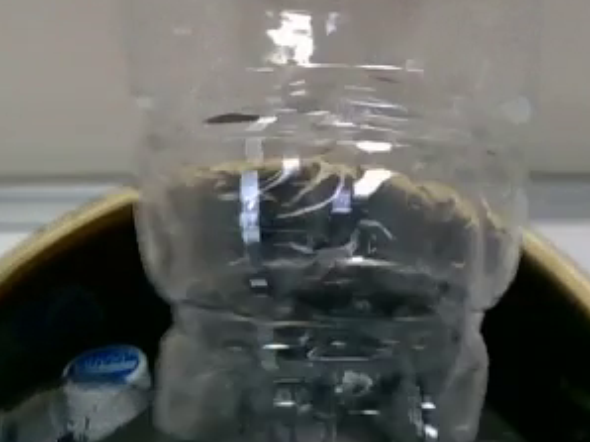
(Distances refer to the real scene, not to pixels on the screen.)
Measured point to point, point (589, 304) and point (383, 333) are 13.1 centimeters apart.
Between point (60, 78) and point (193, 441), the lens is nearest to point (193, 441).
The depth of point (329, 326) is 11.4 centimeters.
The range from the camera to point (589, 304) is 22.2 centimeters.
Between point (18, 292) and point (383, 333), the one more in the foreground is point (383, 333).
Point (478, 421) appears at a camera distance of 11.4 centimeters.
